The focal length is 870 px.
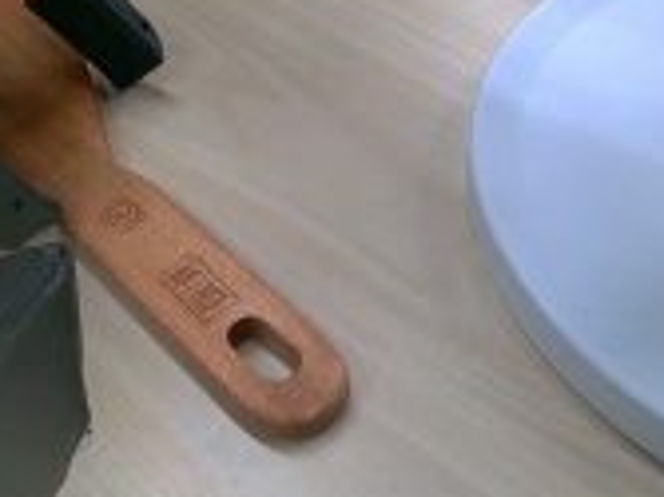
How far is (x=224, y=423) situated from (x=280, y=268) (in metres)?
0.044

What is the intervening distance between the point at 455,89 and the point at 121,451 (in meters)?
0.139

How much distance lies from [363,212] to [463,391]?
2.28 inches

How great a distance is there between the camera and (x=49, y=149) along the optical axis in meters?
0.239

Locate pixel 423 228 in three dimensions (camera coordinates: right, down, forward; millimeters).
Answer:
(23, -5, 216)

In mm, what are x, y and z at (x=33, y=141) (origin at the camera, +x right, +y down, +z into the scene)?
(-84, -30, 242)

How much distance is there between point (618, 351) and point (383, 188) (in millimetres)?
77

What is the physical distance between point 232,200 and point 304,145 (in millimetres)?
27

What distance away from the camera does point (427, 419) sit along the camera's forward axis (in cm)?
18.0

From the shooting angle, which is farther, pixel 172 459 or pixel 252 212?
pixel 252 212

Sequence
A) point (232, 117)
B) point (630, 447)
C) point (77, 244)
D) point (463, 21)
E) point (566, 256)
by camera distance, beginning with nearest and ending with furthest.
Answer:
1. point (630, 447)
2. point (566, 256)
3. point (77, 244)
4. point (232, 117)
5. point (463, 21)

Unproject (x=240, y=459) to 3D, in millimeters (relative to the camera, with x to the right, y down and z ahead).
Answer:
(-19, 43, 177)

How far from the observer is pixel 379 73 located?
25.9 cm

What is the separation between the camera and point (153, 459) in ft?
0.588

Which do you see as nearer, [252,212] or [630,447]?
[630,447]

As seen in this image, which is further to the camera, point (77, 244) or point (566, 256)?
point (77, 244)

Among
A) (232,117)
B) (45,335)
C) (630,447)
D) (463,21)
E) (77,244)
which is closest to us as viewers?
(45,335)

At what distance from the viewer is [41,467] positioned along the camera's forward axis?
0.085 m

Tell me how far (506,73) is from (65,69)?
0.132 m

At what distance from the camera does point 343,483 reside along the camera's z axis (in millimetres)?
172

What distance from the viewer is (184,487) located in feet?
0.571

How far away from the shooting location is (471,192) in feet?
0.709

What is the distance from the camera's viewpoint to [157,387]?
0.190 metres
